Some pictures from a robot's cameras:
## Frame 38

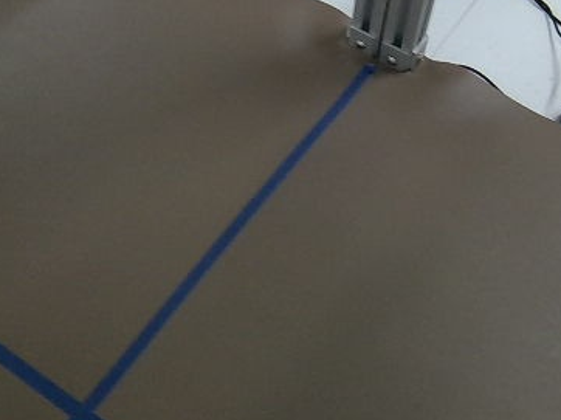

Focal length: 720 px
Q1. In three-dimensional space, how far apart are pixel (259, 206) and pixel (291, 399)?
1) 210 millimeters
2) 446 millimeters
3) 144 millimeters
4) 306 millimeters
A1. 3)

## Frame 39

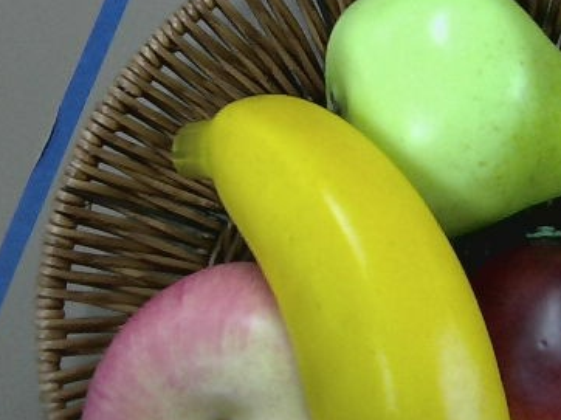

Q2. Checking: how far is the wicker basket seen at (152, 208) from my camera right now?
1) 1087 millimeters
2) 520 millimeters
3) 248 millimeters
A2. 3)

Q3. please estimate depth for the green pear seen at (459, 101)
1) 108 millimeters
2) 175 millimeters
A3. 2)

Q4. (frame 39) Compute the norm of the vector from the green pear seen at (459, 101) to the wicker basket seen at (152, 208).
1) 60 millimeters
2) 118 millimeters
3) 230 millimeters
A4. 2)

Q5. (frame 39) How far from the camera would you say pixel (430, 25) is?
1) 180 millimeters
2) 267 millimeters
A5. 1)

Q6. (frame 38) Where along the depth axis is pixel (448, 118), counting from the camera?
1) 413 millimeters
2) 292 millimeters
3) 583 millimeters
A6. 3)

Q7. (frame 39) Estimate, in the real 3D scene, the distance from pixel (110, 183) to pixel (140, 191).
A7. 10 millimeters

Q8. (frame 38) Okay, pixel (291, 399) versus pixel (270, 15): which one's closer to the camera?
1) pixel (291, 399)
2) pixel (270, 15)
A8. 1)

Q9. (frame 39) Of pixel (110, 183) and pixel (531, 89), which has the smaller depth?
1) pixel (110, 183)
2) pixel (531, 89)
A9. 2)

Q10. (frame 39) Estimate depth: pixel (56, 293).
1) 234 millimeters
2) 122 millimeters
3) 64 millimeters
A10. 1)

